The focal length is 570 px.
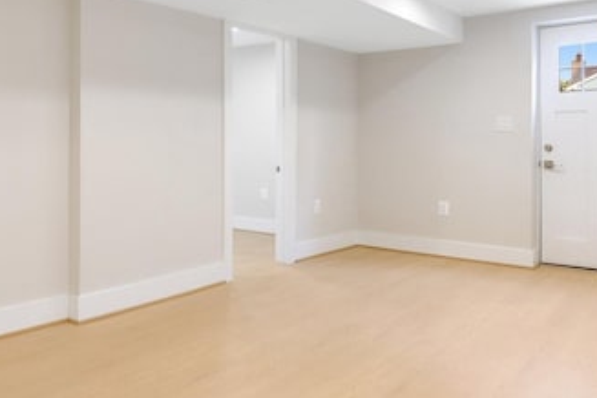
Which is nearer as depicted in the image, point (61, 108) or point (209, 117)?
point (61, 108)

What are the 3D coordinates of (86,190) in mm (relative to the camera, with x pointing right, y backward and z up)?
(-1285, -3330, 48)

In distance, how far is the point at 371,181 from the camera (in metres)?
6.20

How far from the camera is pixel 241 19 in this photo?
14.0 ft

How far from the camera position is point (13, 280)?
3.10 metres

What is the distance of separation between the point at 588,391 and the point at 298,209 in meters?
2.87

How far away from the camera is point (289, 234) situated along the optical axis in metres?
5.24

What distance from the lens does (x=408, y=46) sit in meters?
5.74

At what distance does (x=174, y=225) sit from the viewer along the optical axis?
398 centimetres

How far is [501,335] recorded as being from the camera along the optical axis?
11.8ft

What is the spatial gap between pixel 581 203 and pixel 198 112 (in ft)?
11.1

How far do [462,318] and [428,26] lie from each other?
2338 millimetres

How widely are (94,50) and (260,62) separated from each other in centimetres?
364

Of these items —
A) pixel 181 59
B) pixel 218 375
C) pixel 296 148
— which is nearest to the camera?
pixel 218 375

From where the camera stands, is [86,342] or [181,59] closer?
[86,342]

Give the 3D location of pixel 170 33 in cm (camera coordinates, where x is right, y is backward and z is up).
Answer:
(-89, -382, 115)

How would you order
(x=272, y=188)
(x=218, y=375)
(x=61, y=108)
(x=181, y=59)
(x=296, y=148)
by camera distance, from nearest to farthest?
(x=218, y=375)
(x=61, y=108)
(x=181, y=59)
(x=296, y=148)
(x=272, y=188)

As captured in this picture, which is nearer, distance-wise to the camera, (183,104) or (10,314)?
(10,314)

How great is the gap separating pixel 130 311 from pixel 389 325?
161 cm

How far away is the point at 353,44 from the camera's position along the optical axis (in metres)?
5.55

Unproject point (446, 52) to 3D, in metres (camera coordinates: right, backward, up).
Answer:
(1.38, -5.67, 1.42)

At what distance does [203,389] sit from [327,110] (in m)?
3.63

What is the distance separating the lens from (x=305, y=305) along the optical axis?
399 centimetres
